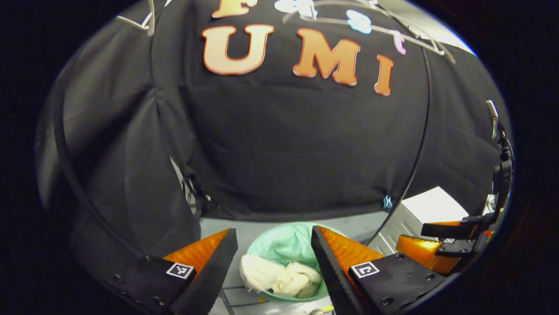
Operator: Let me know the depth of the surface at <163, 102>.
(A) 1087 mm
(B) 542 mm
Robot: (B) 542 mm
Operator: how far is it the surface at <353, 151> to the surface at <163, 102>
(A) 2159 mm
(B) 1007 mm
(C) 470 mm
(D) 219 mm
Robot: (B) 1007 mm
Operator: What's the depth to the surface at <346, 102>?
(A) 1263 mm
(B) 691 mm
Robot: (B) 691 mm
Operator: Now determine: the surface at <353, 151> or the surface at <274, 213>, which is farther from the camera?
(A) the surface at <353, 151>
(B) the surface at <274, 213>
Robot: (B) the surface at <274, 213>
Operator: Which has the larger depth value, the surface at <170, 136> or the surface at <347, 220>?
(A) the surface at <170, 136>
(B) the surface at <347, 220>
Robot: (B) the surface at <347, 220>
Operator: Distance between the surface at <346, 102> and the surface at <152, 156> please
(A) 1786 mm
(B) 938 mm
(C) 493 mm
(D) 3401 mm
Robot: (B) 938 mm
Operator: The surface at <152, 156> is how far from the camera?
(A) 4879 mm
(B) 2338 mm
(C) 1120 mm
(D) 537 mm
Robot: (D) 537 mm
Operator: So how far is the surface at <274, 213> from the surface at <170, 136>?
(A) 4149 mm
(B) 1909 mm
(C) 878 mm
(D) 9019 mm
Robot: (C) 878 mm
